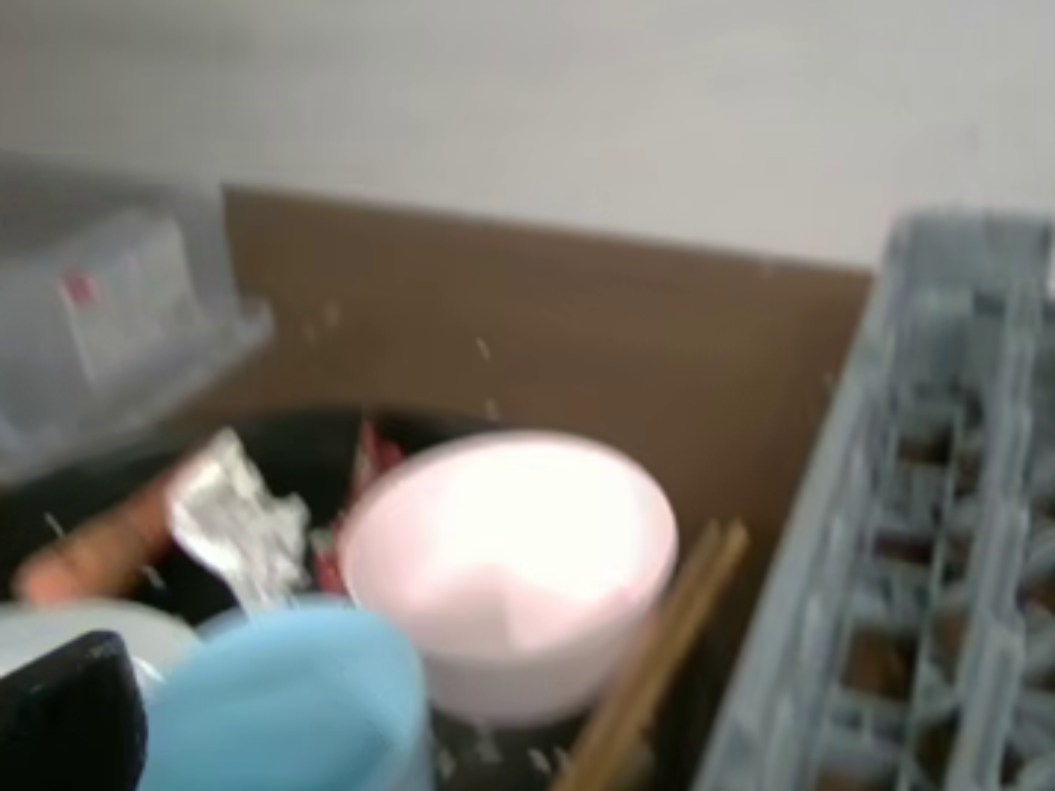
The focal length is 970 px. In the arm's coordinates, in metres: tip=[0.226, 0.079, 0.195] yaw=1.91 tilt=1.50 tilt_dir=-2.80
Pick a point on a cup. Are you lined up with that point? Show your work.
Cup: at (291, 739)
Going straight down, the gripper lands: below the image
Gap right in the image ≈ -0.094 m
Gap up in the image ≈ 0.119 m
Image right, in the arm's axes = (cos(yaw), sin(yaw)) = (cos(1.91), sin(1.91)) = (-0.333, 0.943)
Image up, in the arm's axes = (-sin(yaw), cos(yaw)) = (-0.943, -0.333)
Move = gap right × image right + gap up × image up = -0.094 × (-0.333, 0.943) + 0.119 × (-0.943, -0.333) = (-0.081, -0.128) m
New position = tip + move = (0.226, 0.079) + (-0.081, -0.128) = (0.145, -0.049) m
Length of the move = √((-0.081)² + (-0.128)²) = 0.151 m
Lined up (within 0.02 m)? 0.151 ≥ 0.02, so no
